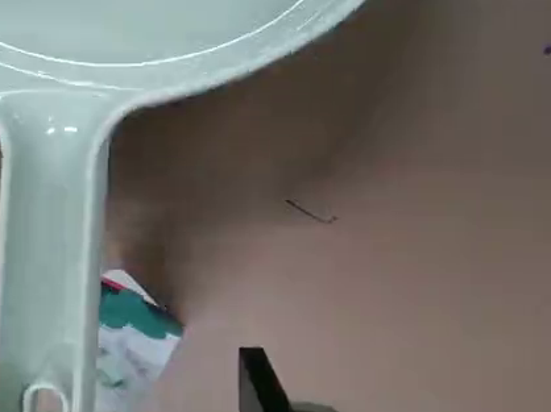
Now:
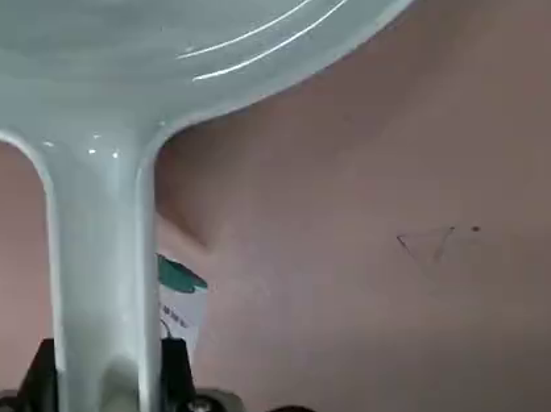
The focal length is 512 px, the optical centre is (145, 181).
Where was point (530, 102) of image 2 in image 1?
out of view
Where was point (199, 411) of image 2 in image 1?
on the gripper
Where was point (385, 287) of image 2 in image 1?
out of view
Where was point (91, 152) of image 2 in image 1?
moved
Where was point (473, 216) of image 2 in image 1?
out of view
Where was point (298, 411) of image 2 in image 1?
on the gripper
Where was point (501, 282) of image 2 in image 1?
out of view
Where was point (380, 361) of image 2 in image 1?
out of view
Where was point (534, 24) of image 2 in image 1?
out of view
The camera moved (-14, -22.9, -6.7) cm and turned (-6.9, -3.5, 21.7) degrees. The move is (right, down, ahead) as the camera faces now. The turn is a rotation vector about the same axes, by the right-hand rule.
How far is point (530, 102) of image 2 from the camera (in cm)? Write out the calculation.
In image 1: out of view, so can't triangulate
Depth ≈ 18.8 cm
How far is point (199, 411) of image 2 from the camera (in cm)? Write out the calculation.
In image 1: it moves with the camera, so can't triangulate
Depth ≈ 10.5 cm
